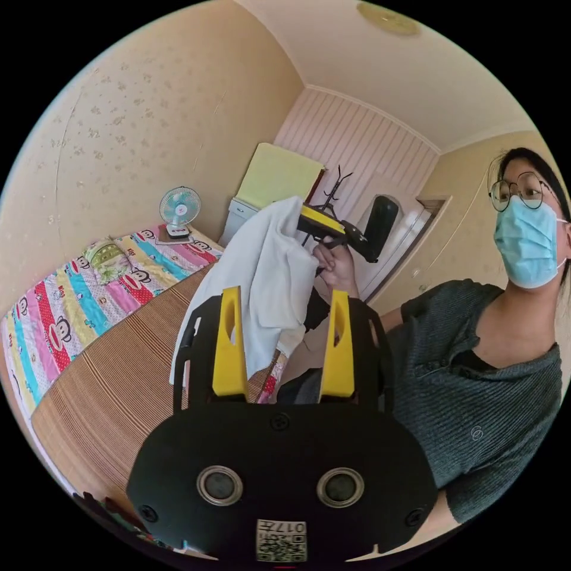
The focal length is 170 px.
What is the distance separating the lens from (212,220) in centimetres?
234.6

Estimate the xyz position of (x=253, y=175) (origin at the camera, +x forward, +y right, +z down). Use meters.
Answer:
(2.266, -0.540, -1.819)

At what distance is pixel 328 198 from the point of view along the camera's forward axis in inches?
93.50

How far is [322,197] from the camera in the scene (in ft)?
8.016

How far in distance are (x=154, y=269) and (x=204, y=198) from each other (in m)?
1.327

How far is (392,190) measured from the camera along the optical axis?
2.094 metres

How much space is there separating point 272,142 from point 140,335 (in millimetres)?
3234

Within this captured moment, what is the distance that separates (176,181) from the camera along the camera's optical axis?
1345 mm

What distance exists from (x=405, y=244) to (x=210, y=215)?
322.1 centimetres

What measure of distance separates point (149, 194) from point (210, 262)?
38.82 inches

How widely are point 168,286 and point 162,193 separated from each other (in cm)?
108.4

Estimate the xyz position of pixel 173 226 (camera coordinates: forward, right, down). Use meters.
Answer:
(1.532, -1.255, -0.713)

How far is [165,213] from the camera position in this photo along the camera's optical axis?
1257mm

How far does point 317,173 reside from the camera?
204.7 cm

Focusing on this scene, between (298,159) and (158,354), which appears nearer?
(158,354)

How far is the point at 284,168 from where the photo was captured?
2.122 m

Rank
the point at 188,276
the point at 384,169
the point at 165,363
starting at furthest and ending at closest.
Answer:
the point at 384,169 > the point at 188,276 > the point at 165,363

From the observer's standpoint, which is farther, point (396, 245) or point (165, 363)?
point (396, 245)

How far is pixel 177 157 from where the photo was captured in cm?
114.8

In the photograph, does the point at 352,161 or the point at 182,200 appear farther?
the point at 352,161

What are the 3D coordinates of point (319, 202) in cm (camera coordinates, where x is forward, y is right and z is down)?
(249.2, 52.1, -143.6)

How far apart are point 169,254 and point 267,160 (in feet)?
6.608

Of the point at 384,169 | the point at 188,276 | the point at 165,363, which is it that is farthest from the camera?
the point at 384,169
